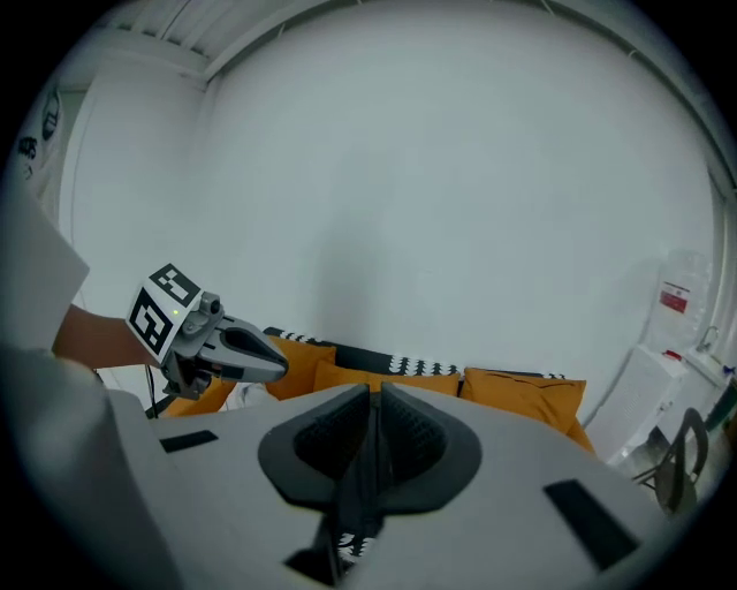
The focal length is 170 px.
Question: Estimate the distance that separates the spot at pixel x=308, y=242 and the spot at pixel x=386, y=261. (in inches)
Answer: Somewhere around 14 inches.

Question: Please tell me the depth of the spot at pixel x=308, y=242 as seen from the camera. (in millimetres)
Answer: 746 millimetres, roughly.

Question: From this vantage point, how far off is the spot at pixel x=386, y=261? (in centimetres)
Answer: That's 67 centimetres.

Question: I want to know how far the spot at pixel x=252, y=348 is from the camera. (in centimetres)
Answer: Estimated at 21 centimetres.

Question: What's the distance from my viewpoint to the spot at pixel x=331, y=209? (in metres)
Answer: It's 0.68 metres away.

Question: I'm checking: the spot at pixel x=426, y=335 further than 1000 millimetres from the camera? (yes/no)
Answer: No

